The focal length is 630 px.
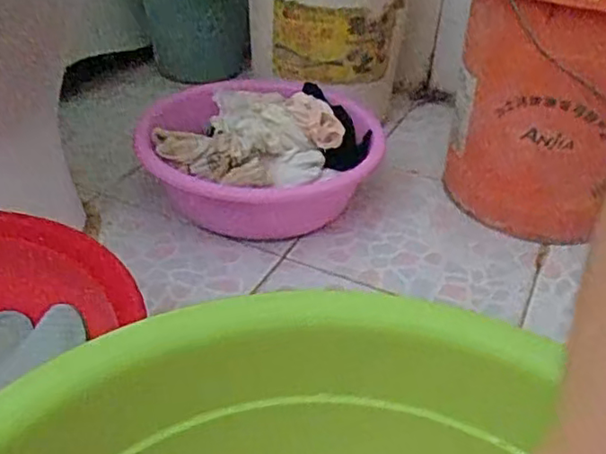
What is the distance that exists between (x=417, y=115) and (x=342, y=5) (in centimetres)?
30.9

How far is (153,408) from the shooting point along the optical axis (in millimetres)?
408

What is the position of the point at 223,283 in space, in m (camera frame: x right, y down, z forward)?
(-0.096, 0.068, 0.761)

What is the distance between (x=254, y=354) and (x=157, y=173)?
14.80 inches

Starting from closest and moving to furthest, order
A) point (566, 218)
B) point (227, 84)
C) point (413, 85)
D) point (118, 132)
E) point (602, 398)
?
point (602, 398) → point (566, 218) → point (227, 84) → point (118, 132) → point (413, 85)

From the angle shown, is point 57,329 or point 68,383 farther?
point 57,329

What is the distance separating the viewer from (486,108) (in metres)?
0.820

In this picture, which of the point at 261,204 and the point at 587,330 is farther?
the point at 261,204

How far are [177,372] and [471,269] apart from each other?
51.3 cm

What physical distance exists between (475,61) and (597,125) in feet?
0.542

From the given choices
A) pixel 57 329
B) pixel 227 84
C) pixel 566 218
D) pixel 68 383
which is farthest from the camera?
pixel 227 84

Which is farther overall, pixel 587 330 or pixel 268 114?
pixel 268 114

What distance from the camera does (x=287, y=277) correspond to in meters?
0.776

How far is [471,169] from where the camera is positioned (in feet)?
2.846

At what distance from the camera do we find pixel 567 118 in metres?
0.754

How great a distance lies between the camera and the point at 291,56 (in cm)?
97.6

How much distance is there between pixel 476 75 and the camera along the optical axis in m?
0.805

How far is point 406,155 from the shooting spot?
1.097 meters

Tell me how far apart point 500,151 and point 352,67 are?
29.7cm

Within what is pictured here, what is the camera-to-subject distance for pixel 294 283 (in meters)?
0.776

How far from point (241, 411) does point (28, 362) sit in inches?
10.63

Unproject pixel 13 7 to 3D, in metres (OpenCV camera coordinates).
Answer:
(-0.386, -0.292, 0.842)

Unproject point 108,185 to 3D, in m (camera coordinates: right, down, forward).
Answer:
(-0.279, -0.059, 0.903)
